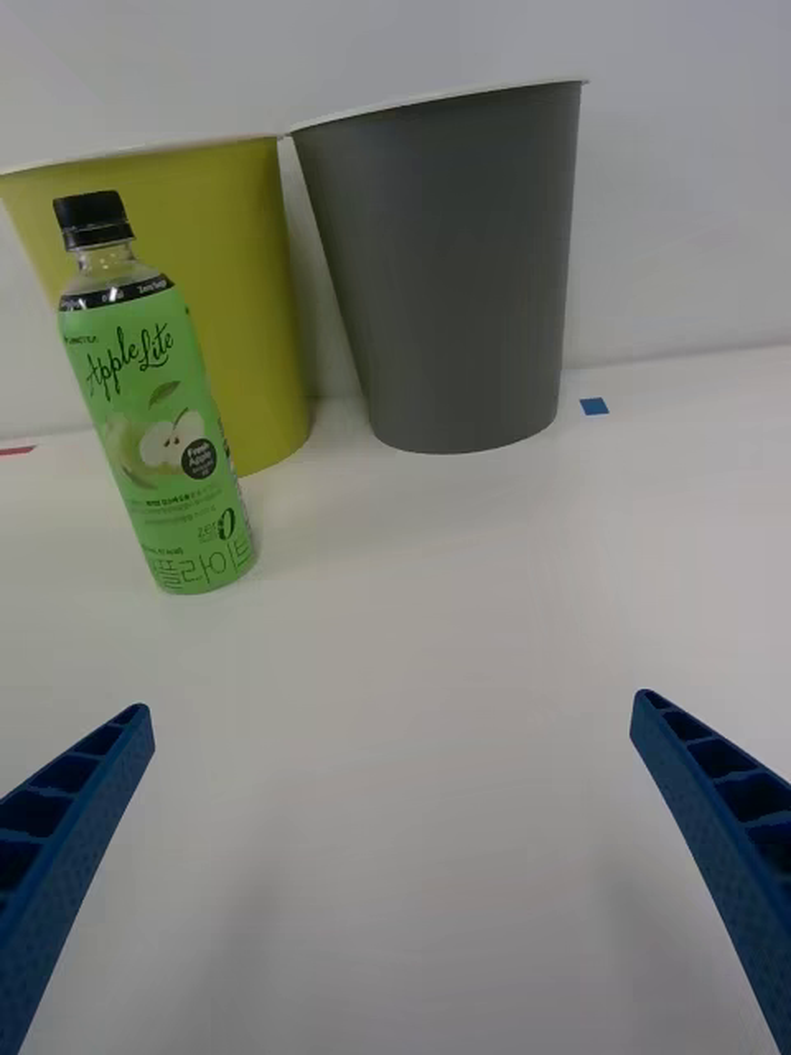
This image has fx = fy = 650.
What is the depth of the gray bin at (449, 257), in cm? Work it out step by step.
Real size ≈ 22.8 cm
Edge pixels: (435, 99), (500, 444)
Size in pixels = √((500 − 435)² + (444 − 99)²) = 351 px
Depth = focal length × real size ÷ size in pixels = 650 × 22.8 ÷ 351 = 42.2 cm
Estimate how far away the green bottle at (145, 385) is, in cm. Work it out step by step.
Real size ≈ 20.4 cm
Edge pixels: (82, 195), (213, 588)
Size in pixels = √((213 − 82)² + (588 − 195)²) = 414 px
Depth = focal length × real size ÷ size in pixels = 650 × 20.4 ÷ 414 = 32.0 cm
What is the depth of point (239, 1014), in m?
0.181
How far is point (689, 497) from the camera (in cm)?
39.0
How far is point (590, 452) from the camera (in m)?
0.464
